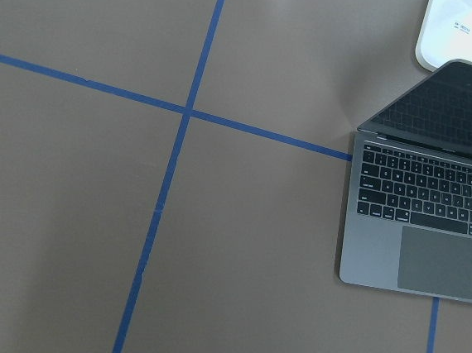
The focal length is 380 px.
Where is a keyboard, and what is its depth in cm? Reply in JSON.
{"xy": [416, 189], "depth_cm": 56.3}
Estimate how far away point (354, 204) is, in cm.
53.9
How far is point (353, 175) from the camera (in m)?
0.546
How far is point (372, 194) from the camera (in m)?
0.547
